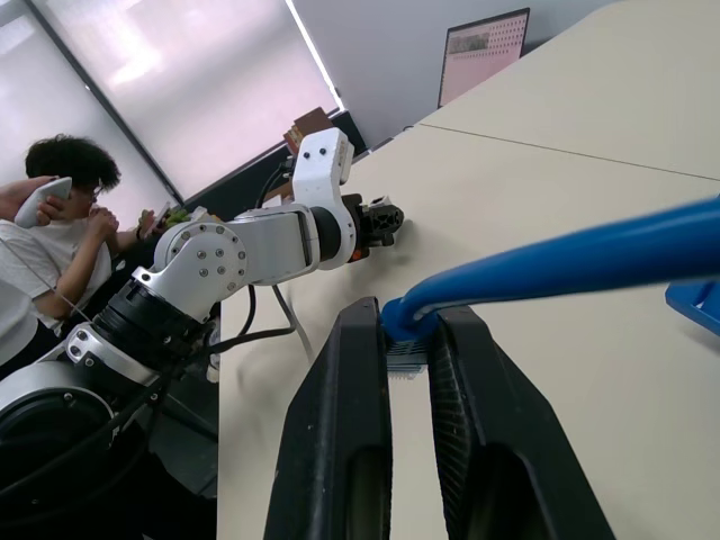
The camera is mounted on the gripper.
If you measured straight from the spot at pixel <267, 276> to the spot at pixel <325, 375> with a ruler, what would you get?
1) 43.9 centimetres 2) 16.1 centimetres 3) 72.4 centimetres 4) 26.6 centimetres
4
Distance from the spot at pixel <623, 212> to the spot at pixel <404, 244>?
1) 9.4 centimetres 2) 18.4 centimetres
2
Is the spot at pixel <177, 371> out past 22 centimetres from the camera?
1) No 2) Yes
2
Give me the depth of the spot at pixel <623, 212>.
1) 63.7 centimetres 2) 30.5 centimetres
2
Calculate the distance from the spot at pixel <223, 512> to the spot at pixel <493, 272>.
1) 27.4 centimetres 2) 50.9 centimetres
1
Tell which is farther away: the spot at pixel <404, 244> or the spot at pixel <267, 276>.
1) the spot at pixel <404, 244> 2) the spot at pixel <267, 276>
1
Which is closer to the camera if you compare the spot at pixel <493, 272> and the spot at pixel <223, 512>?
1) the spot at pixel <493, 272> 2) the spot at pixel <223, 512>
1
